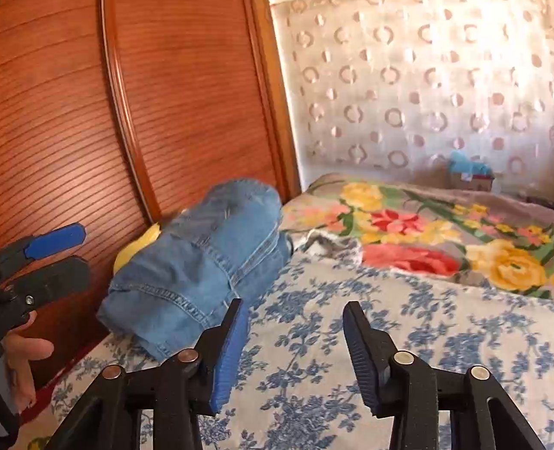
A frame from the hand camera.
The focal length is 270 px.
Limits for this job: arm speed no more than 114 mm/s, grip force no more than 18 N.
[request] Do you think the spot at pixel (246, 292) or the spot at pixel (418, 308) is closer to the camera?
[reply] The spot at pixel (418, 308).
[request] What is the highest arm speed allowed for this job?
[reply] The highest arm speed allowed is 114 mm/s.
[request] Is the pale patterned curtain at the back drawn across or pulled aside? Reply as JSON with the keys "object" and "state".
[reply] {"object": "curtain", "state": "drawn across"}
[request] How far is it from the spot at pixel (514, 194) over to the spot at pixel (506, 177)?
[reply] 13.6 centimeters.
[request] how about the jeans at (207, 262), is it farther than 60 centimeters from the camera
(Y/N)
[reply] N.
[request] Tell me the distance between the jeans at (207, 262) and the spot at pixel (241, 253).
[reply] 4.5 centimeters.
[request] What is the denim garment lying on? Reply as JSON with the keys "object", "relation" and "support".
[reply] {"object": "denim garment", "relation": "on", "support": "white cloth with a blue floral pattern"}
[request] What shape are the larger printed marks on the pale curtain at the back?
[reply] The larger marks on the curtain are rings.
